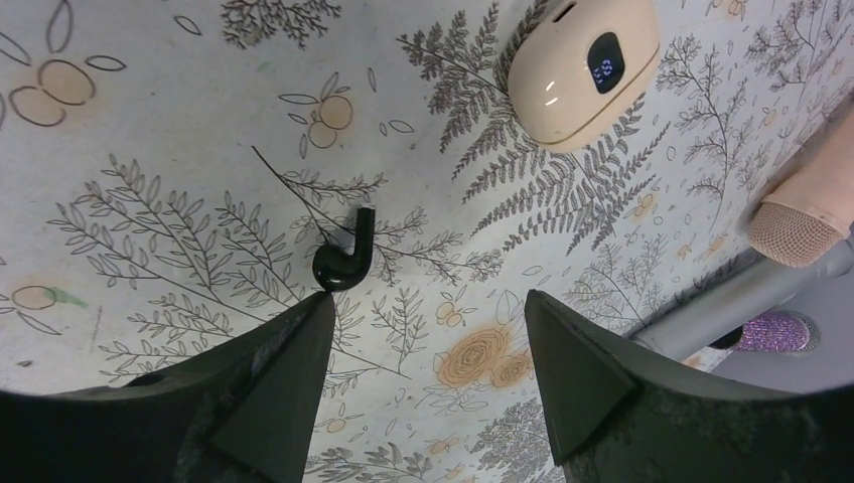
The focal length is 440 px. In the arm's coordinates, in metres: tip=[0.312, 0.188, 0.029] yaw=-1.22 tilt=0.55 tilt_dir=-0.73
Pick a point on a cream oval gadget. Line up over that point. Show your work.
Cream oval gadget: at (585, 62)
Where the gripper would land: (397, 259)
Offset right in the picture ≈ 0.056 m
Offset up in the picture ≈ 0.070 m
Picture right, in the arm's axes = (cos(yaw), sin(yaw)) = (cos(-1.22), sin(-1.22)) = (0.344, -0.939)
Picture up, in the arm's axes = (-sin(yaw), cos(yaw)) = (0.939, 0.344)
Move = offset right * picture right + offset up * picture up = 0.056 * (0.344, -0.939) + 0.070 * (0.939, 0.344) = (0.085, -0.029) m
Goal = tip + move = (0.312, 0.188) + (0.085, -0.029) = (0.397, 0.159) m
Distance to move = sqrt(0.085^2 + (-0.029)^2) = 0.090 m
Lined up already (within 0.02 m)? 0.090 >= 0.02, so no
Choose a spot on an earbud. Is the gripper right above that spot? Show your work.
Earbud: at (339, 269)
Where the gripper would land: (397, 259)
Offset right in the picture ≈ -0.023 m
Offset up in the picture ≈ 0.007 m (measured in the arm's xy plane; from this camera angle, the point appears below the landing spot)
Picture right, in the arm's axes = (cos(yaw), sin(yaw)) = (cos(-1.22), sin(-1.22)) = (0.344, -0.939)
Picture up, in the arm's axes = (-sin(yaw), cos(yaw)) = (0.939, 0.344)
Move = offset right * picture right + offset up * picture up = -0.023 * (0.344, -0.939) + 0.007 * (0.939, 0.344) = (-0.001, 0.024) m
Goal = tip + move = (0.312, 0.188) + (-0.001, 0.024) = (0.311, 0.212) m
Distance to move = sqrt((-0.001)^2 + 0.024^2) = 0.024 m
Lined up (within 0.02 m)? 0.024 >= 0.02, so no
